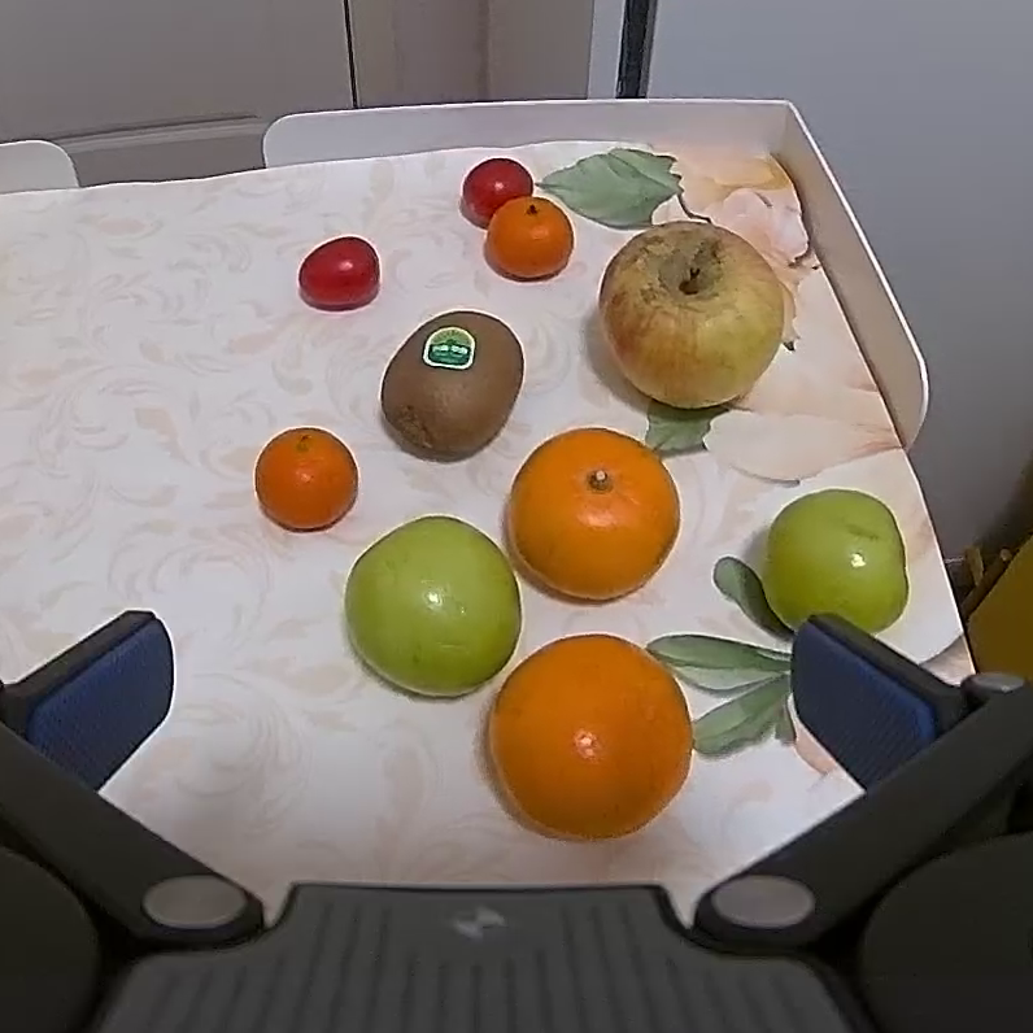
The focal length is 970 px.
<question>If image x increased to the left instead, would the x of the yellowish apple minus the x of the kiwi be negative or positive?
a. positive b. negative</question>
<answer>b</answer>
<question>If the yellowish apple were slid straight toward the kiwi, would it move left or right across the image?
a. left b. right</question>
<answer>a</answer>
